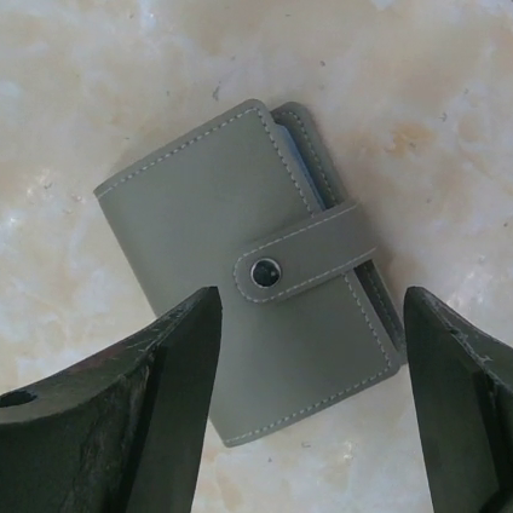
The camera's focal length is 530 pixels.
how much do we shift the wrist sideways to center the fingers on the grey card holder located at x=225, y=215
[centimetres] 3.0 centimetres left
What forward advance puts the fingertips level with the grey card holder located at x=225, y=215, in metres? Around 0.037 metres
